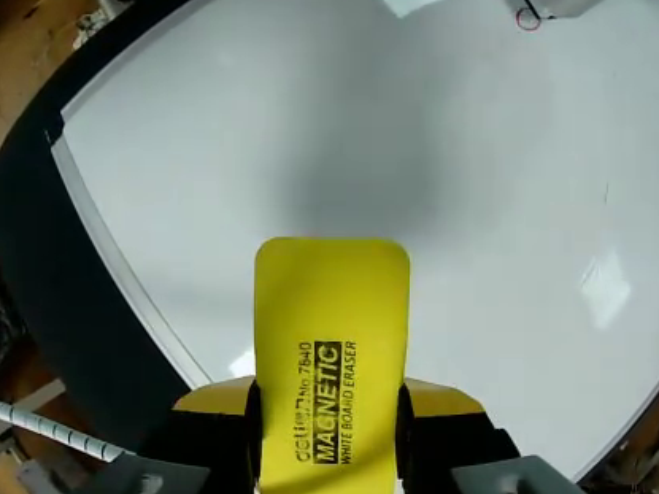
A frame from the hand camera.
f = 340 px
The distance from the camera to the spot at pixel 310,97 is 8 inches.
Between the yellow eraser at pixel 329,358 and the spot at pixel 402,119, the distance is 6 inches.
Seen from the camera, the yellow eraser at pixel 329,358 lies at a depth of 4 inches.
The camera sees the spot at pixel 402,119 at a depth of 8 inches.
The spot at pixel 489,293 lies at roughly 8 inches from the camera.
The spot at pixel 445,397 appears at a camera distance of 3 inches.
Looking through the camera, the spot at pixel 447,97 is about 8 inches away.
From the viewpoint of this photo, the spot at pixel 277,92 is 8 inches away.
